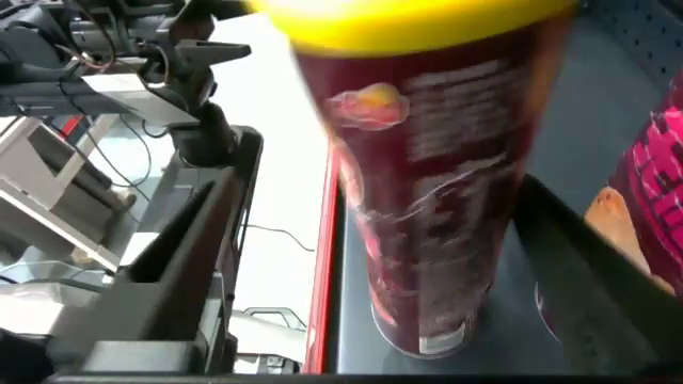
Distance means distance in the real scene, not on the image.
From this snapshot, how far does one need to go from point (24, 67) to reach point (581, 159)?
627 millimetres

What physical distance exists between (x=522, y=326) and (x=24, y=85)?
622 millimetres

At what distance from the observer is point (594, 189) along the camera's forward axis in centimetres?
23.9

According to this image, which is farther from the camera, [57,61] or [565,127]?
[57,61]

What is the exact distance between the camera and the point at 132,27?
1.271 ft

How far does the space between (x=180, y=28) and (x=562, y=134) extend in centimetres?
38.6

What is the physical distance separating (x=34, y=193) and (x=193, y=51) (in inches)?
31.47

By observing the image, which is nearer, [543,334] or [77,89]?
[543,334]

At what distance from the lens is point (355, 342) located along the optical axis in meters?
0.235

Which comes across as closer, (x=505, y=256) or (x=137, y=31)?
(x=505, y=256)

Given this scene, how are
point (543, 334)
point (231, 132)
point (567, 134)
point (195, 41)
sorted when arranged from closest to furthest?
point (543, 334), point (567, 134), point (195, 41), point (231, 132)

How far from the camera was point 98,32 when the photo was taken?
1.282 feet

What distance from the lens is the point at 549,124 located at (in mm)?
279

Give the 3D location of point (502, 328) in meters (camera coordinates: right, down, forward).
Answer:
(0.093, 0.077, 0.199)

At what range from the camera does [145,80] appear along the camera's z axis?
1.388 feet

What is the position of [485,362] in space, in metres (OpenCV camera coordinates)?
(0.080, 0.093, 0.191)

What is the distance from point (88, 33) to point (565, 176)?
0.499 metres

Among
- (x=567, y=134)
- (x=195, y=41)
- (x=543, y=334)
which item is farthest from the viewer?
(x=195, y=41)

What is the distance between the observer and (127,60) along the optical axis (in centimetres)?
41.9

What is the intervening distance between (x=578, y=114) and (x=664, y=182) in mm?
172

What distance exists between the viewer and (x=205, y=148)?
1.703ft

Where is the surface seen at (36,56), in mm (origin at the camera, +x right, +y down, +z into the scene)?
(-359, -162, 414)

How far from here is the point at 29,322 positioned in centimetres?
38.8
